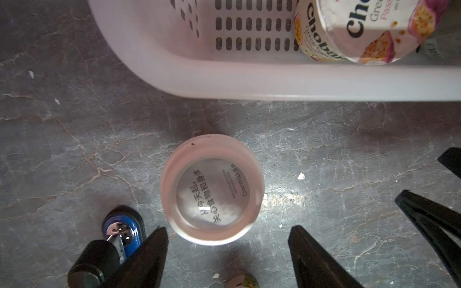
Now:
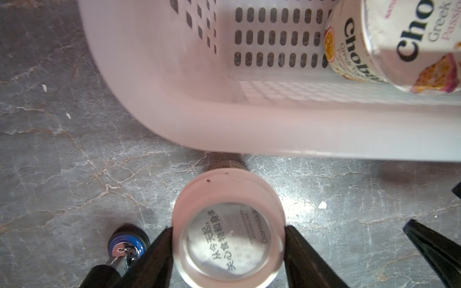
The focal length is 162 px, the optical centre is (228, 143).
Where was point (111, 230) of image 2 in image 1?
[105, 213]
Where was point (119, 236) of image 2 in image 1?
[113, 217]
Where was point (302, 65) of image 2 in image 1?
[277, 49]
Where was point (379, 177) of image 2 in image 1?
[348, 148]
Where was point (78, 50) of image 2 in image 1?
[65, 37]
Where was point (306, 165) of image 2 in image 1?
[285, 140]
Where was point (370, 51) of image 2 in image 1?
[325, 28]
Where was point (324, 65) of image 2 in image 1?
[296, 49]
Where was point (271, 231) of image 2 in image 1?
[250, 184]
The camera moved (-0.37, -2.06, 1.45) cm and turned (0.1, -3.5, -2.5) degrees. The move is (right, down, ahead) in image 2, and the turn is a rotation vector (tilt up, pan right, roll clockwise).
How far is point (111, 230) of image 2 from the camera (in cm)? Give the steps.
Same point in image 1: (105, 213)
Lens distortion: small, but non-square pixels can throw off triangulation
Estimated depth ≈ 17.3 cm
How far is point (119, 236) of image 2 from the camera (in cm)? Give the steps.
Same point in image 1: (113, 217)
Lens distortion: small, but non-square pixels can throw off triangulation
Estimated depth ≈ 16.6 cm
